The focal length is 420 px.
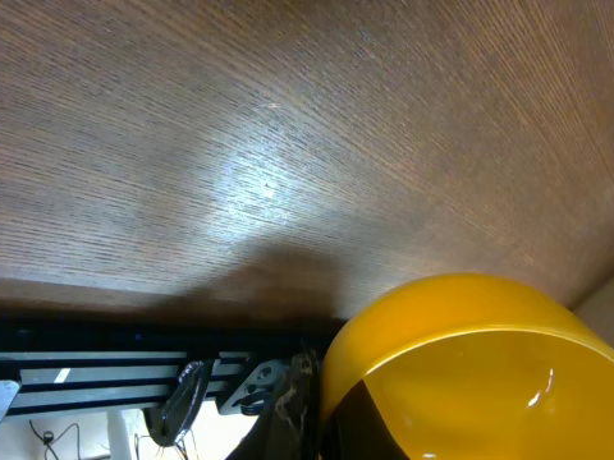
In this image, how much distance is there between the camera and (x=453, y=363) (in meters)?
0.096

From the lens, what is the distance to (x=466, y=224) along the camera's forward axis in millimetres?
328

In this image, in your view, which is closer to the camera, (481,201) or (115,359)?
(115,359)

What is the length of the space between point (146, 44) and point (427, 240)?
0.240 meters

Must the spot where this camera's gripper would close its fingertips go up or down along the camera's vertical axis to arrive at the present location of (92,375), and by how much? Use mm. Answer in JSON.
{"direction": "down", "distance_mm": 44}

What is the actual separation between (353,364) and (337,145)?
15.4 cm

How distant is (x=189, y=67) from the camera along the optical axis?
0.158 meters

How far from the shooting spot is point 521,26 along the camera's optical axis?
210 millimetres

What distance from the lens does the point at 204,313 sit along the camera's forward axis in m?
0.265

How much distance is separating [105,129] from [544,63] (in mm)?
237

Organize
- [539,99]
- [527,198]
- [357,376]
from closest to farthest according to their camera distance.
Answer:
[357,376]
[539,99]
[527,198]

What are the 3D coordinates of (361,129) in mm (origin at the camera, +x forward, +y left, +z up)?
(214, -28, 52)

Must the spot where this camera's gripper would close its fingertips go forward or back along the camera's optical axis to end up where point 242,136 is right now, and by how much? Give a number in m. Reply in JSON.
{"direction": "forward", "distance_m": 0.094}

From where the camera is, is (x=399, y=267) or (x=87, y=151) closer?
(x=87, y=151)

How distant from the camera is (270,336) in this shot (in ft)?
1.003

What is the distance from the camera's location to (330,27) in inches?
6.69

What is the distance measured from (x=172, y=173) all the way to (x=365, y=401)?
0.146 m

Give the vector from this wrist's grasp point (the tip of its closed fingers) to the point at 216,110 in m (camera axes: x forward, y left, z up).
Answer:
(0.080, 0.042, 0.084)

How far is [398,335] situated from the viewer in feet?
0.257

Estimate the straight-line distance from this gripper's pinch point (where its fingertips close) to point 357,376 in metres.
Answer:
0.022

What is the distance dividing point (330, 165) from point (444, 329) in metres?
0.157

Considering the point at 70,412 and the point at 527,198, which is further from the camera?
the point at 527,198

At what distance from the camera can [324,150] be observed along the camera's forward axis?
8.40 inches

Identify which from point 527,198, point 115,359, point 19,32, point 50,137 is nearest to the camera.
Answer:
point 19,32

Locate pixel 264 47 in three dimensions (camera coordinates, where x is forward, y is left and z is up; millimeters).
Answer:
(165, 17, 72)

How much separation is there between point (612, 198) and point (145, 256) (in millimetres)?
464

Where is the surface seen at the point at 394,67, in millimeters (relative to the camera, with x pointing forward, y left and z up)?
(196, -42, 78)
